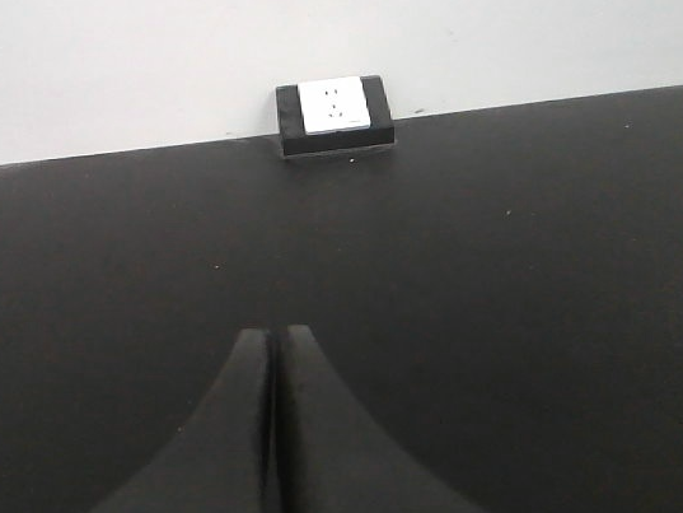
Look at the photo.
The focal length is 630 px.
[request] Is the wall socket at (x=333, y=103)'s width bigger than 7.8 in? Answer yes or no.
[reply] no
